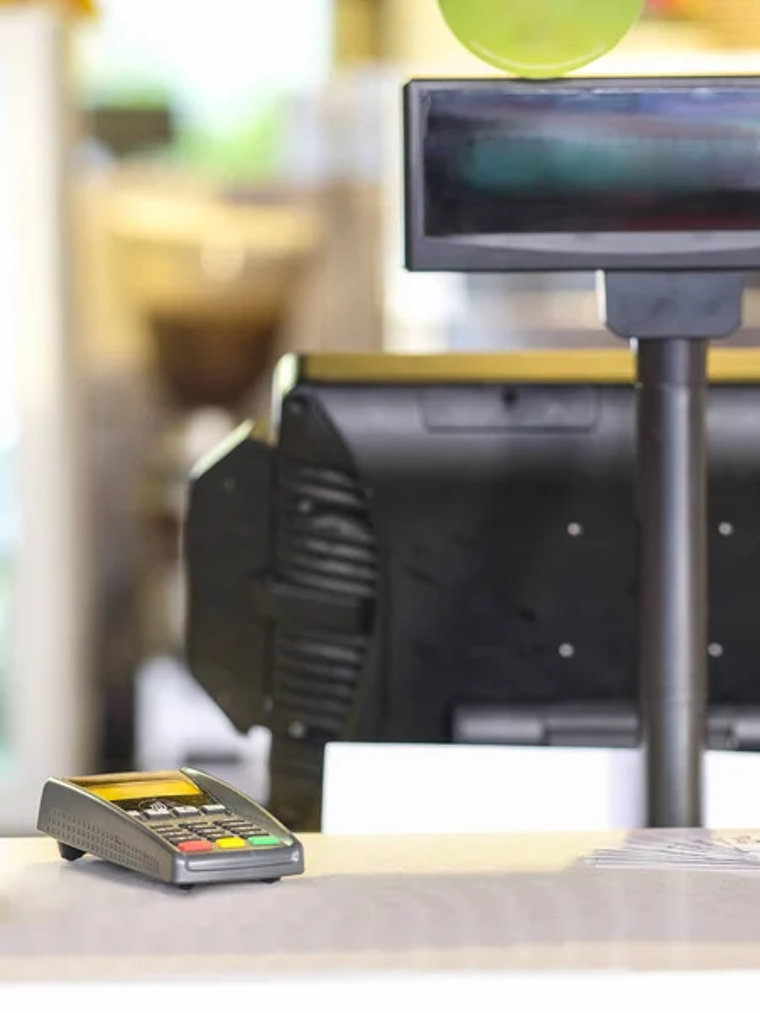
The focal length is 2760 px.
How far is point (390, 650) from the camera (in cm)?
180.7
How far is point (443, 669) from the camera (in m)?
1.80
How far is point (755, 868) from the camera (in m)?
1.53
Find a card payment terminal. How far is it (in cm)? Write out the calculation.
Position in the image: (169, 826)
Opposite edges: (41, 806), (301, 850)
Apparent span = sqrt((301 - 41)^2 + (850 - 806)^2) = 264 px
Real span: about 14.6 cm
Distance = focal length * real span / apparent span = 2760 * 14.6 / 264 = 152.6 cm
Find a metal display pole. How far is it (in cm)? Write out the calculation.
Position in the image: (674, 517)
Opposite edges: (674, 274), (674, 826)
Apparent span = 826 - 274 = 552 px
Real span: about 33.6 cm
Distance = focal length * real span / apparent span = 2760 * 33.6 / 552 = 168.0 cm
